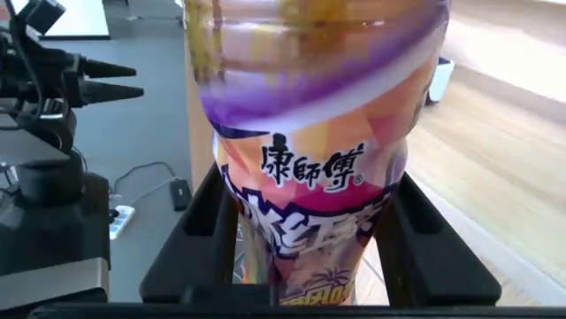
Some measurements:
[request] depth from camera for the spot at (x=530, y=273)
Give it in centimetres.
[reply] Roughly 22.6cm from the viewpoint.
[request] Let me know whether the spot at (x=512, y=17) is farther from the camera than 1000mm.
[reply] Nope
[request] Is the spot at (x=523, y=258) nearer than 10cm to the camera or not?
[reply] Nope
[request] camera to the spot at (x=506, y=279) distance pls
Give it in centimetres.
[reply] That's 22.0cm.
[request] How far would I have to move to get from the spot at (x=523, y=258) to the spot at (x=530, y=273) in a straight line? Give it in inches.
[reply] Looks like 0.5in.
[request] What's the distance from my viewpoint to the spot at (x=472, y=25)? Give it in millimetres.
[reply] That's 642mm.
